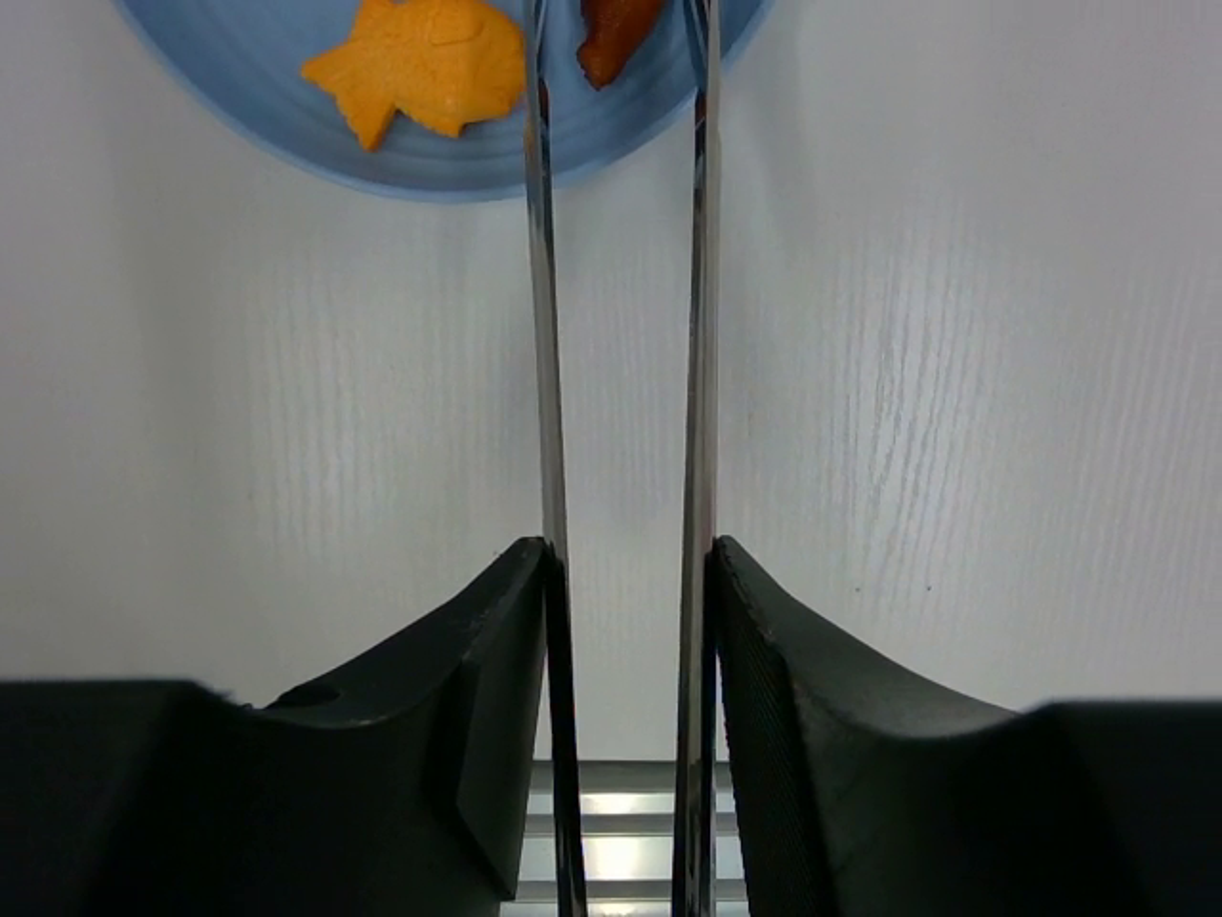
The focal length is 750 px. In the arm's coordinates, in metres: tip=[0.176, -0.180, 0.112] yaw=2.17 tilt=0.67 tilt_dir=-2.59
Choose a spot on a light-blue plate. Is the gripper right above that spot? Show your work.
Light-blue plate: pixel (461, 161)
Spot straight below the gripper: (619, 457)
Error right in the image ≈ -0.045 m
Error up in the image ≈ 0.090 m
Image right, in the arm's axes = (cos(yaw), sin(yaw)) = (cos(2.17), sin(2.17)) = (-0.564, 0.826)
Image up, in the arm's axes = (-sin(yaw), cos(yaw)) = (-0.826, -0.564)
Move = error right × image right + error up × image up = -0.045 × (-0.564, 0.826) + 0.090 × (-0.826, -0.564) = (-0.049, -0.088) m
Goal = tip + move = (0.176, -0.180) + (-0.049, -0.088) = (0.127, -0.268) m
Length of the move = √((-0.049)² + (-0.088)²) = 0.101 m
Lined up (within 0.02 m)? 0.101 ≥ 0.02, so no
